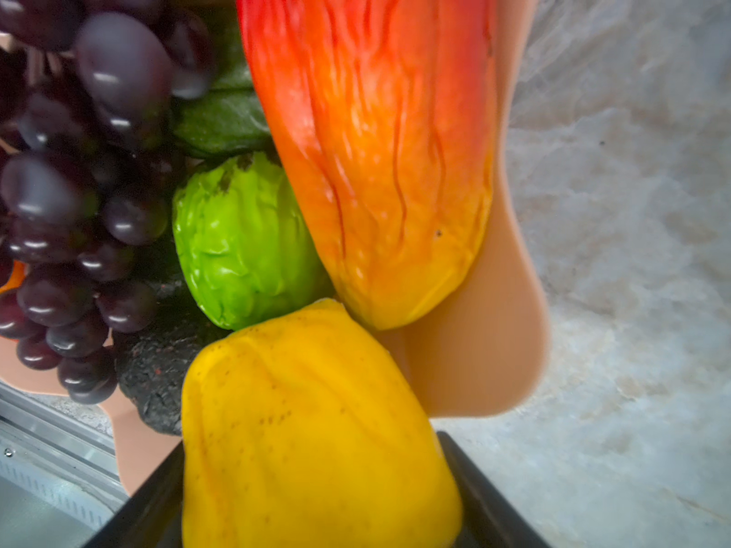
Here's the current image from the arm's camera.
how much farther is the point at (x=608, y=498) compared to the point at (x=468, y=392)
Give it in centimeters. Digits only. 7.6
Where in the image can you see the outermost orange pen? Outermost orange pen not found.
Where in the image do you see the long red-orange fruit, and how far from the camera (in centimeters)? (x=375, y=165), 6.1 cm
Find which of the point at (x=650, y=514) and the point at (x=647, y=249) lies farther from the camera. point at (x=650, y=514)
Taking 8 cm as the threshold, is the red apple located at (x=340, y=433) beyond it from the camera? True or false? Not in frame.
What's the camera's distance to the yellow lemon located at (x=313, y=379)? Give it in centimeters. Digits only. 7.0
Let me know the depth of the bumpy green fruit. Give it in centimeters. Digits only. 8.5
